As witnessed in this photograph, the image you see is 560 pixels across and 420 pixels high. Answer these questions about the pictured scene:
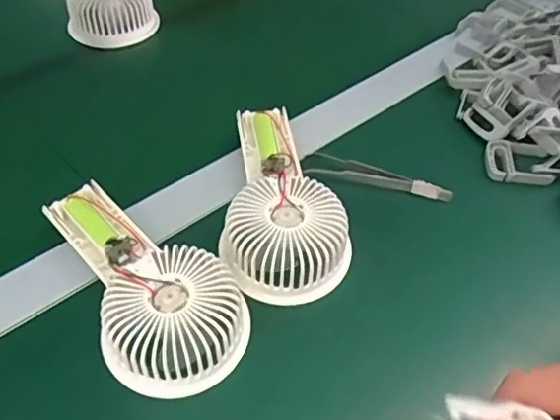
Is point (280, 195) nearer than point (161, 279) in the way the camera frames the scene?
No

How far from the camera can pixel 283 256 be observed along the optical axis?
35.6cm

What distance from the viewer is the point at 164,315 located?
32.0cm

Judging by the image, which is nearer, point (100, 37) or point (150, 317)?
point (150, 317)

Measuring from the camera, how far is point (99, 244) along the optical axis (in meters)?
0.373

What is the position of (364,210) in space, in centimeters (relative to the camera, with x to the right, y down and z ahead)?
(6.3, 0.0, 42.5)

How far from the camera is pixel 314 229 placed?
0.369 metres

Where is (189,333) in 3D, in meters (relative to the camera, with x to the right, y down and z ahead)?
(-0.051, 0.070, 0.322)

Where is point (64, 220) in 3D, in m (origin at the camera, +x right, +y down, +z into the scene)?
(-0.147, 0.007, 0.388)

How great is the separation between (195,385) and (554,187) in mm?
311

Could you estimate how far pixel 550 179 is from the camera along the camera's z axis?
440 millimetres

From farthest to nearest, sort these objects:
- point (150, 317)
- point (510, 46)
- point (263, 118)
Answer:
point (510, 46)
point (263, 118)
point (150, 317)

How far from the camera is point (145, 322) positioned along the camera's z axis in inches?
12.56

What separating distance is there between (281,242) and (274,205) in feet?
0.095

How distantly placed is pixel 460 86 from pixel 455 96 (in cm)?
1.1

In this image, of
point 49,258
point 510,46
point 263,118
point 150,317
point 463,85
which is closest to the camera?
point 150,317

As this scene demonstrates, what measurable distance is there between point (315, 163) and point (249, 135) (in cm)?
5.6

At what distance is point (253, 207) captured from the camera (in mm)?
370

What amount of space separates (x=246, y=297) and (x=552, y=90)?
0.331 m

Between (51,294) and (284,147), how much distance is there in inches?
7.63

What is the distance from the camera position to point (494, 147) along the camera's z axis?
463 mm

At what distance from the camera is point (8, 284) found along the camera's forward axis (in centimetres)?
36.3

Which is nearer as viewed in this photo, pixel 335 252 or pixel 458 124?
pixel 335 252
